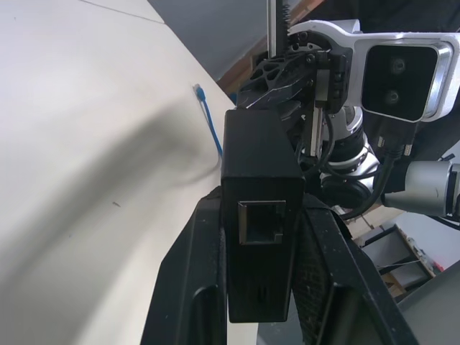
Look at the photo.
[request] In the real world, how wide is the box in centimeters?
[reply] The box has a width of 1.9 centimetres.
